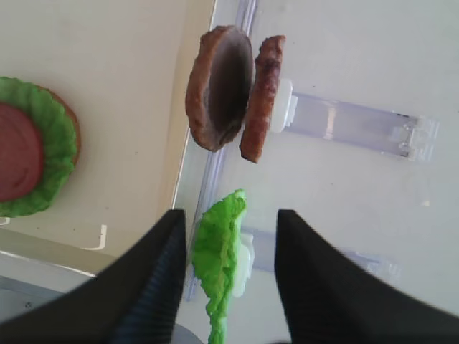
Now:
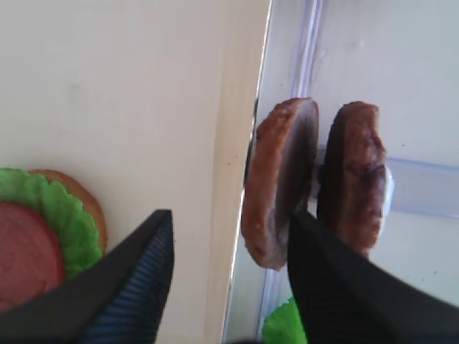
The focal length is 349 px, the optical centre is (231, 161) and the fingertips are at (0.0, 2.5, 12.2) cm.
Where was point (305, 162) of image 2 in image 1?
[238, 83]
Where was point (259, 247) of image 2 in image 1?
[197, 120]
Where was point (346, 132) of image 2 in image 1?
[261, 47]
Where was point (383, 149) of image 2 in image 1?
[281, 54]
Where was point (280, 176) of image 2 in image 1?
[213, 68]
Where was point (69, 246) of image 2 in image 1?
[49, 144]
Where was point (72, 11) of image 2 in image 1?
out of view
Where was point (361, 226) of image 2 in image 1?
[262, 99]
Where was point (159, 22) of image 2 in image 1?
out of view
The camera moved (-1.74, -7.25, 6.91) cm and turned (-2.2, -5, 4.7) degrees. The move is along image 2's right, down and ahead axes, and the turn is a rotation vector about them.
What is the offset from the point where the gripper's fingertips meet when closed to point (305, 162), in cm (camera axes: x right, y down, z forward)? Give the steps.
In image 1: (238, 83)
Lens distortion: small
Corrected for the turn = (238, 83) rotated by (2.2, 5, -4.7) degrees = (262, 67)
Parallax in y = 67 − 162 = -95 px
Pixels from centre = 67 − 161 = -94 px
Depth = (focal length × move down − pixels from centre × move ahead) / parallax = (349 × (-7.25) − (-94) × 6.91) / (-95) = (-2530.25 − (-649.54)) / (-95) = -1880.71 / (-95) = 19.8 cm
Right of the camera = (x − centre x) × depth / focal length = (305 − 231) × 19.8 / 349 = 4.2 cm
Down from the camera = (y − centre y) × depth / focal length = (162 − 161) × 19.8 / 349 = 0.1 cm
From the fingertips = (right, down, depth) − fingertips = (4.2, 0.1, 19.8) − (0.0, 2.5, 12.2) = (4.2, -2.4, 7.6) cm
Is that point where the fingertips would close? no
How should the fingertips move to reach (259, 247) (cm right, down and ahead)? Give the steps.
In image 1: (197, 120)
Lens distortion: small
Corrected for the turn = (197, 120) rotated by (2.2, 5, -4.7) degrees = (224, 108)
Parallax in y = 108 − 247 = -139 px
Pixels from centre = 108 − 161 = -53 px
Depth = (focal length × move down − pixels from centre × move ahead) / parallax = (349 × (-7.25) − (-53) × 6.91) / (-139) = (-2530.25 − (-366.23)) / (-139) = -2164.02 / (-139) = 15.6 cm
Right of the camera = (x − centre x) × depth / focal length = (259 − 231) × 15.6 / 349 = 1.3 cm
Down from the camera = (y − centre y) × depth / focal length = (247 − 161) × 15.6 / 349 = 3.8 cm
From the fingertips = (right, down, depth) − fingertips = (1.3, 3.8, 15.6) − (0.0, 2.5, 12.2) = (1.3, 1.3, 3.4) cm
Is that point where the fingertips would close? no
